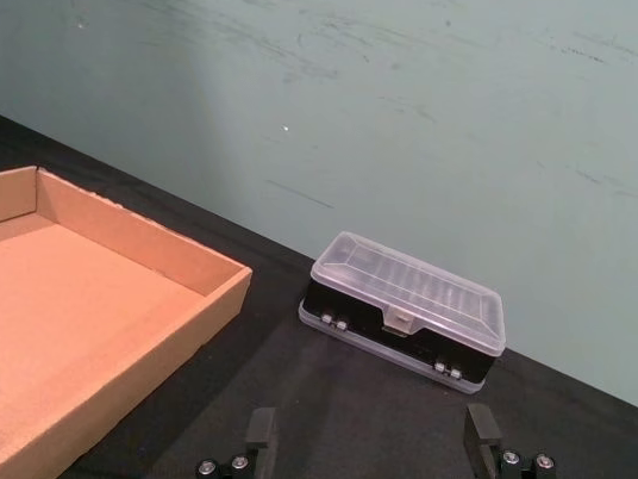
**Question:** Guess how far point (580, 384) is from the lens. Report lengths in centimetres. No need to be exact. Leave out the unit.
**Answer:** 41

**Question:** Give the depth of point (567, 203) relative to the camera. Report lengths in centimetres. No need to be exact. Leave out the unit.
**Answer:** 60

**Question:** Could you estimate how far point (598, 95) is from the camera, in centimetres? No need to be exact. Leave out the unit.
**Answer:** 55

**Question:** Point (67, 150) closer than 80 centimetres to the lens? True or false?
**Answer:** True.

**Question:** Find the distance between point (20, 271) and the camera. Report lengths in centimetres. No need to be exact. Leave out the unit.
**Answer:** 32

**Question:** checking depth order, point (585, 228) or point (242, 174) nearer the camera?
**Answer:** point (585, 228)

